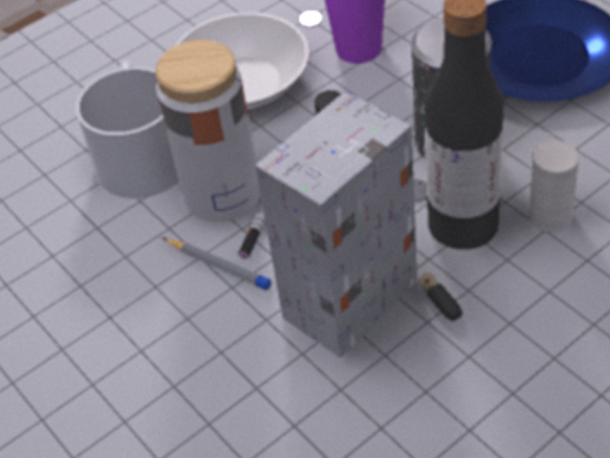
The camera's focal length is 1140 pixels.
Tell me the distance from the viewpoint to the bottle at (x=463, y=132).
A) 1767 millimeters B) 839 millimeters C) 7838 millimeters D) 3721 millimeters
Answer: B) 839 millimeters
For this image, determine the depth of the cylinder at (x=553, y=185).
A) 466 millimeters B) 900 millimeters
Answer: B) 900 millimeters
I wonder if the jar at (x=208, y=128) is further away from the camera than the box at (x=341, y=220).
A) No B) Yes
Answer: B) Yes
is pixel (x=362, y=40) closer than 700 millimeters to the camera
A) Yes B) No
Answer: B) No
